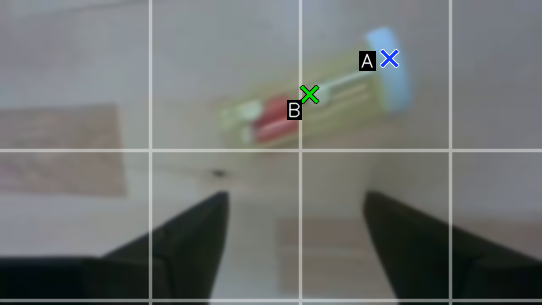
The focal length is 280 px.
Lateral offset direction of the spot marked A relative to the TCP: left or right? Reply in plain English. Right, I think.
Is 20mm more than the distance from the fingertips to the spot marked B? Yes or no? No
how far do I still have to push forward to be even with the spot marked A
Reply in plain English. 11mm from the fingertips.
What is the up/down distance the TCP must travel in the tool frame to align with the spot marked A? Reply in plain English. The spot marked A is 53mm up.
